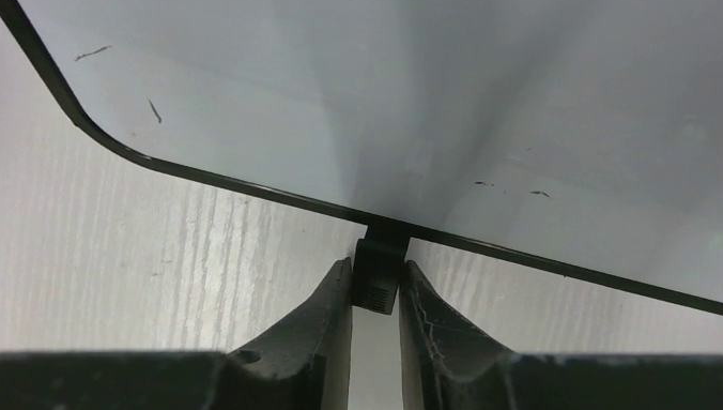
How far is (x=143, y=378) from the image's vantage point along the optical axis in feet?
0.110

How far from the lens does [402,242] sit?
0.142 meters

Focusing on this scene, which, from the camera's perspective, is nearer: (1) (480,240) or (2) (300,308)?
(2) (300,308)

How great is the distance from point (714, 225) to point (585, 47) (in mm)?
73

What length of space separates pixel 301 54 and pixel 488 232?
0.083 meters

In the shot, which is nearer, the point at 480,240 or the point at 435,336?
the point at 435,336

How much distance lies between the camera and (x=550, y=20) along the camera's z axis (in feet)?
0.441

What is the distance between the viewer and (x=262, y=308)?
0.156m

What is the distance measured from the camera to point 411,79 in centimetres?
14.5

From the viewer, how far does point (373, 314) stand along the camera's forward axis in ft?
0.507

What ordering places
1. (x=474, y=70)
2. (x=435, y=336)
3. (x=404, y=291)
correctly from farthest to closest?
(x=474, y=70)
(x=404, y=291)
(x=435, y=336)

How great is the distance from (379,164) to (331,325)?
71 millimetres

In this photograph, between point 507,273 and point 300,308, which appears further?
point 507,273

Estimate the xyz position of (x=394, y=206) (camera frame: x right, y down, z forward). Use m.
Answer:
(0.011, 0.000, 0.152)

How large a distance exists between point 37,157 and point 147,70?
47mm

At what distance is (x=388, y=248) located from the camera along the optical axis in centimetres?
13.8

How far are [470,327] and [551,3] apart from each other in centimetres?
9.9

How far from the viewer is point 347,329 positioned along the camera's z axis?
11.0cm

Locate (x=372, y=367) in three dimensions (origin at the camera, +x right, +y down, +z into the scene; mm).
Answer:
(4, 55, 155)

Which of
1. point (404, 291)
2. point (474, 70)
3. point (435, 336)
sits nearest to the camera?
point (435, 336)

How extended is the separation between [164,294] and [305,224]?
5.3 centimetres

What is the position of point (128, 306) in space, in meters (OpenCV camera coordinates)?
(-0.078, 0.034, 0.157)

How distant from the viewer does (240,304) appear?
156mm
